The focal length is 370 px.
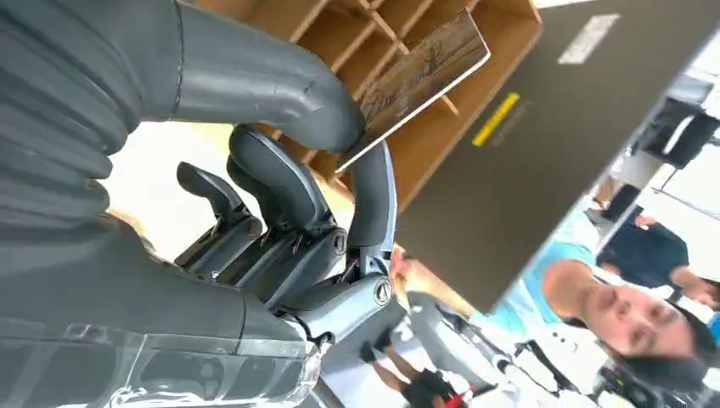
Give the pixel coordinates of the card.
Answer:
[419, 76]

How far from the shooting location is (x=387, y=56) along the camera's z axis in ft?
0.81
